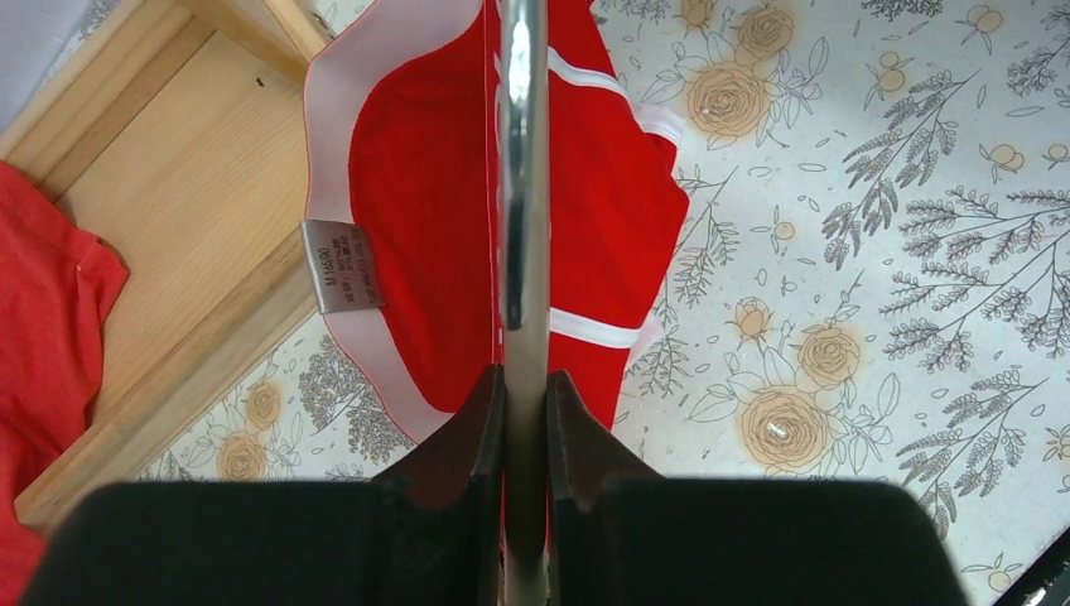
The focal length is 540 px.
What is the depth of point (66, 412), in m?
0.375
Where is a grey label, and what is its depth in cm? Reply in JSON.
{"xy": [336, 240], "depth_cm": 17.4}
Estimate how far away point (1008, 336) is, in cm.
24.2
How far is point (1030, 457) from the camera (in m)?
0.235
